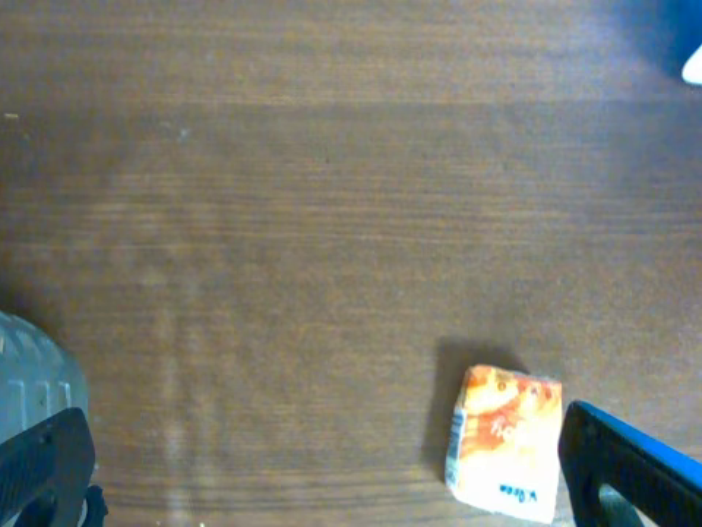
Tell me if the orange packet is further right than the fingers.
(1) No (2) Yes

(2) Yes

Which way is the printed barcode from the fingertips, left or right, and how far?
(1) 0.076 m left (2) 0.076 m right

(2) 0.076 m right

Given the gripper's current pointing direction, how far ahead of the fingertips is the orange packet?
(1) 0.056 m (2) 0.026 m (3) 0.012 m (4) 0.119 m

(4) 0.119 m

